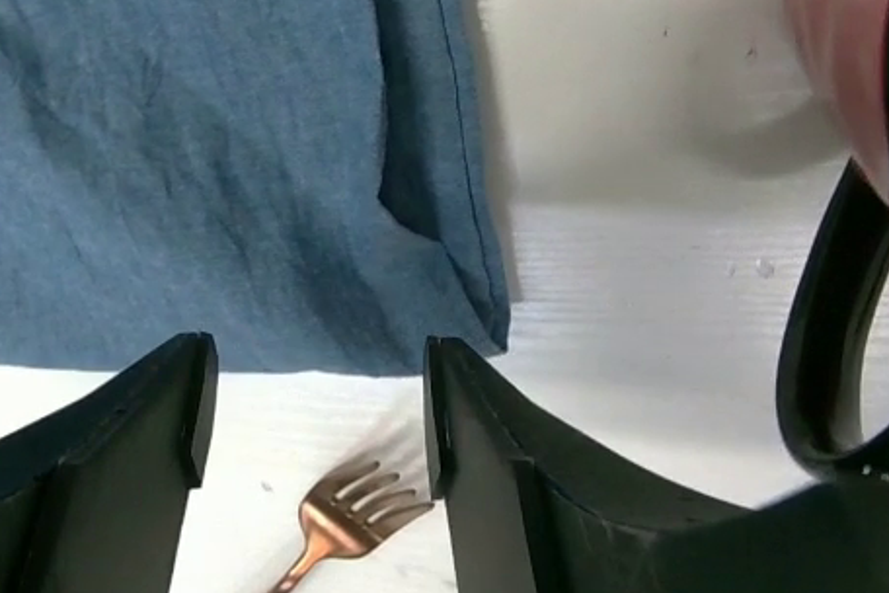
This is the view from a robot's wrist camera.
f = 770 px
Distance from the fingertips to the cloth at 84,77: 10 centimeters.
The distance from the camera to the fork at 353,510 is 23 centimeters.
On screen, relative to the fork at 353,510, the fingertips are higher.
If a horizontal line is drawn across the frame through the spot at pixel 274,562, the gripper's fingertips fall above it.
